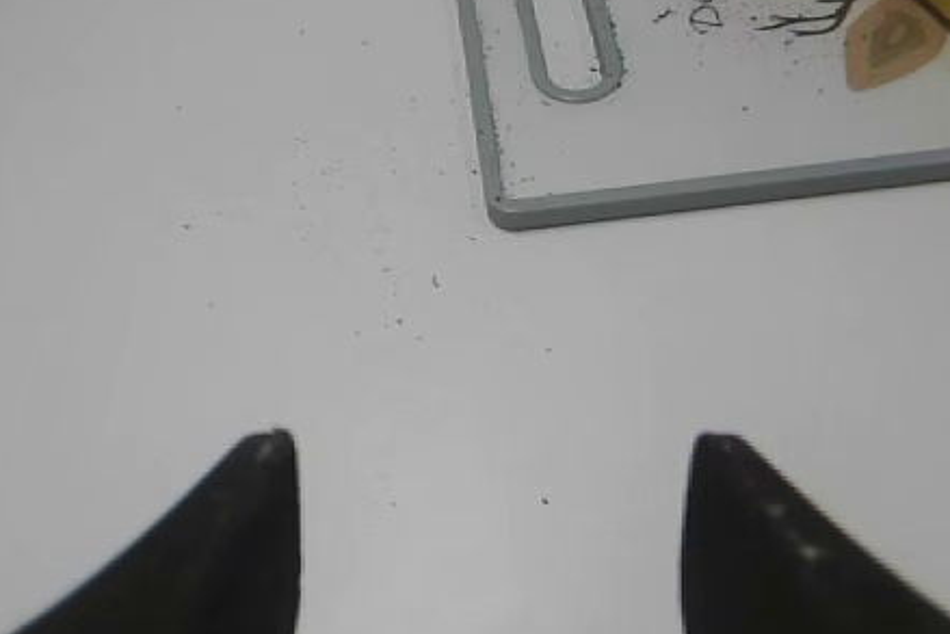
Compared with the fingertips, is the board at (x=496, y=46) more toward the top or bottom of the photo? top
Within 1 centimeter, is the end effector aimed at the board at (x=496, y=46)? nope
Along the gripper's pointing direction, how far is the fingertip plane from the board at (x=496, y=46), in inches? approx. 14.8 inches
